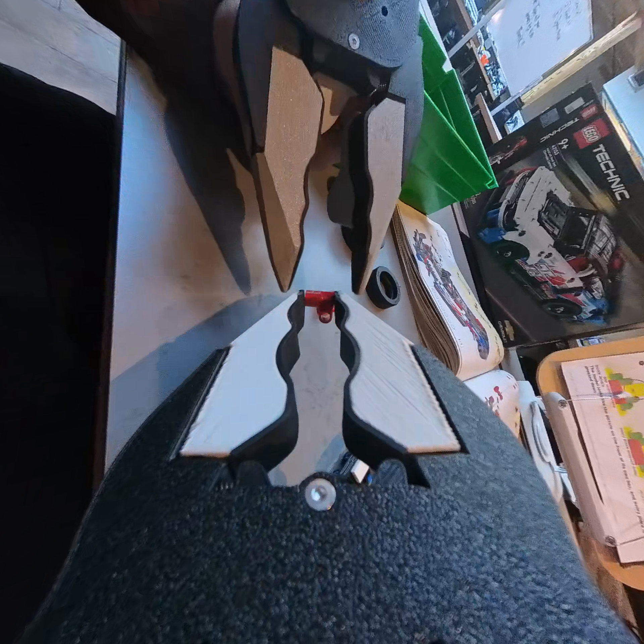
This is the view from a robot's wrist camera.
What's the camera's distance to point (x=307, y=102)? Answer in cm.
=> 12.1
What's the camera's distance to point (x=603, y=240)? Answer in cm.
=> 46.6
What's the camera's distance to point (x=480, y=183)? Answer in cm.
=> 38.0
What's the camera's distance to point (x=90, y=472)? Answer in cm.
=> 14.7
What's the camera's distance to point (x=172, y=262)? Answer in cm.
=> 14.6
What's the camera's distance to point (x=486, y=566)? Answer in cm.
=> 4.3
